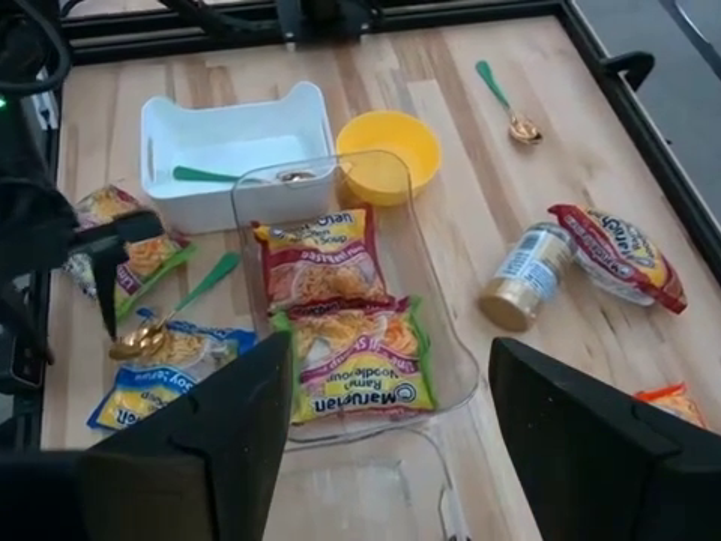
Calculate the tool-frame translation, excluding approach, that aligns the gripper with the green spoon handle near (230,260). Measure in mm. left by 141 millimetres and down by 120 millimetres
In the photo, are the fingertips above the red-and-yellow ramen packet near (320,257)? no
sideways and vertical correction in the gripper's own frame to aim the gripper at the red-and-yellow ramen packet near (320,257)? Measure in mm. left by 38 millimetres and down by 95 millimetres
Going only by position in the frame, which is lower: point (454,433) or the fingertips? point (454,433)
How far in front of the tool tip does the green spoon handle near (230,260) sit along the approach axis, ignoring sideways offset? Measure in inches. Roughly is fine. 16 inches
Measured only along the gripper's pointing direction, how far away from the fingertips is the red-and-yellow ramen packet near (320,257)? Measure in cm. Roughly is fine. 34 centimetres
